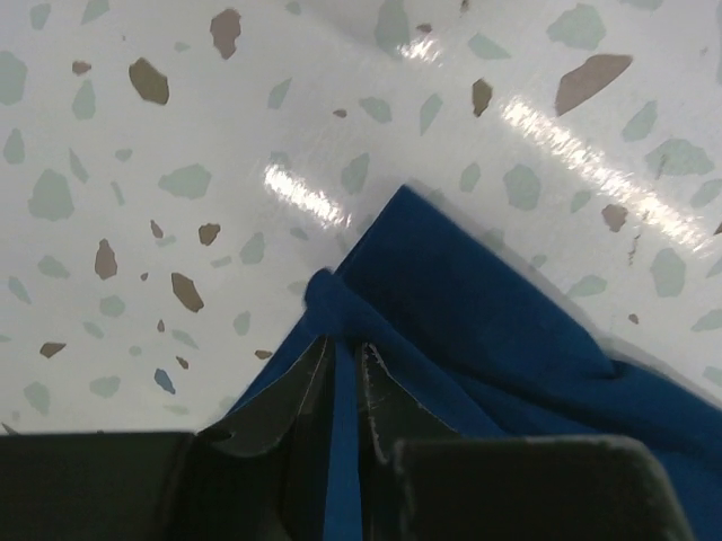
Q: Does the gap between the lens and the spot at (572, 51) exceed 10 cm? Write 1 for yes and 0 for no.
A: 1
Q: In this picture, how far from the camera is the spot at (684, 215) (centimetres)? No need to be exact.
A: 16 cm
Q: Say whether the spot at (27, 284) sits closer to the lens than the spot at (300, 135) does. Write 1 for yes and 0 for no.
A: 0
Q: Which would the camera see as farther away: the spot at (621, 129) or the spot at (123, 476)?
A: the spot at (621, 129)
